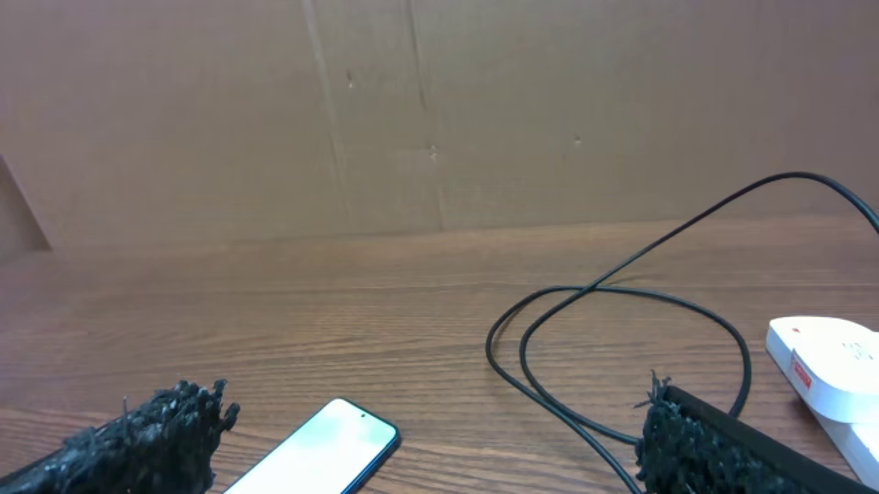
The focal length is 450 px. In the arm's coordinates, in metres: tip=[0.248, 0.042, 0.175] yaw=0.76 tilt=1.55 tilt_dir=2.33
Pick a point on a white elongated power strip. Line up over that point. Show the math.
White elongated power strip: at (822, 349)
Going straight down, the gripper lands: below the picture
Offset right in the picture ≈ 0.235 m
Offset up in the picture ≈ 0.164 m
Picture right, in the arm's axes = (cos(yaw), sin(yaw)) = (cos(0.76), sin(0.76)) = (0.725, 0.689)
Picture up, in the arm's axes = (-sin(yaw), cos(yaw)) = (-0.689, 0.725)
Move = offset right × picture right + offset up × picture up = 0.235 × (0.725, 0.689) + 0.164 × (-0.689, 0.725) = (0.057, 0.281) m
New position = tip + move = (0.248, 0.042) + (0.057, 0.281) = (0.305, 0.323) m
Length of the move = √(0.057² + 0.281²) = 0.287 m
Already lined up (within 0.02 m)? 0.287 ≥ 0.02, so no
